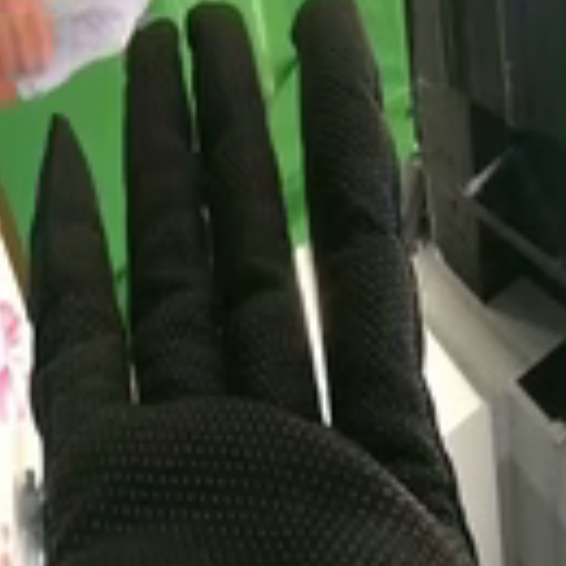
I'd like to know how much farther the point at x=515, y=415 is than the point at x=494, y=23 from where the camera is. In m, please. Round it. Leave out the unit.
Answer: 0.6
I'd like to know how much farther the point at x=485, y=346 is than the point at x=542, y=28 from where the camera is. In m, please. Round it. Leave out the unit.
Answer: 0.9
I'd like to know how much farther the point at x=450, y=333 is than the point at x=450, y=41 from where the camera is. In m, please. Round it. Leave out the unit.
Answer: 0.6
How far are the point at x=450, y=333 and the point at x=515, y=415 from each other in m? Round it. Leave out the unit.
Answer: 0.4
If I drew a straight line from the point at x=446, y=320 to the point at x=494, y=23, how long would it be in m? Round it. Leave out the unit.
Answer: 1.2
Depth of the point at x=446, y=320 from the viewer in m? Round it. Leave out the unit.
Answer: 3.0
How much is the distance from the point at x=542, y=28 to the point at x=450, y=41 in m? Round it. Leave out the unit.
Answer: 0.5
